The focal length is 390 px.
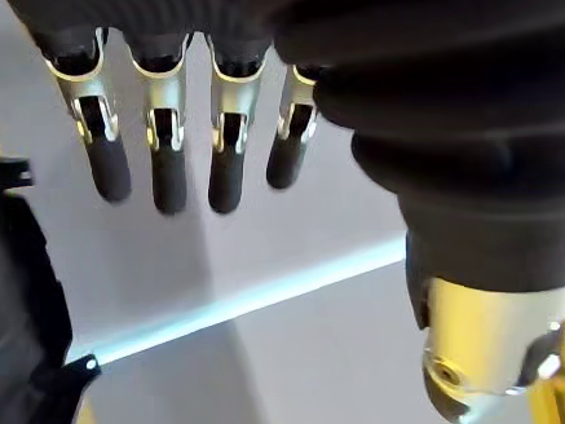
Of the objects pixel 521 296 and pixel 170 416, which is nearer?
pixel 521 296

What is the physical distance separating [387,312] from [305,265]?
23.7 centimetres

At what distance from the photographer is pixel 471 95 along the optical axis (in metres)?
0.096

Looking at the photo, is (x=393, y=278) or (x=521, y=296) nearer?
(x=521, y=296)

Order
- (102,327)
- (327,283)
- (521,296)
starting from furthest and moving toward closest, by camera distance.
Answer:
(327,283) → (102,327) → (521,296)

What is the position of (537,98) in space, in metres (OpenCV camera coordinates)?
(0.054, -0.024, 0.090)

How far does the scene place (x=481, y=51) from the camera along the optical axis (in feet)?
0.304

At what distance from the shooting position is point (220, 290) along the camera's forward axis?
0.782 m

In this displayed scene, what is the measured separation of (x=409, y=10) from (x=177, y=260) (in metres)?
0.731

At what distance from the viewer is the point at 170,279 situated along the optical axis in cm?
74.4

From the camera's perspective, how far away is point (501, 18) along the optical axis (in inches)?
3.18

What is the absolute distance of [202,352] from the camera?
76.1 centimetres

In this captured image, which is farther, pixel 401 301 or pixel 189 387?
pixel 401 301

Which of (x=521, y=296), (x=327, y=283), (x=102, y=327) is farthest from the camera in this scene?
(x=327, y=283)

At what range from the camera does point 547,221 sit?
134 mm

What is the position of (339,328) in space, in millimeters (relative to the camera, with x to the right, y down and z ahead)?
(124, 262, 881)

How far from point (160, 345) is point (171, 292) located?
0.337 feet

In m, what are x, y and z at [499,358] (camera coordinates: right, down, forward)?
(0.119, 0.082, 0.227)

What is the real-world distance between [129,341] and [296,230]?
0.405m

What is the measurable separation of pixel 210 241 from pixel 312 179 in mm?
265

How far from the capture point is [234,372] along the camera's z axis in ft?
2.570

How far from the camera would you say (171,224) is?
750mm

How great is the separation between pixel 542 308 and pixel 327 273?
69.4 cm
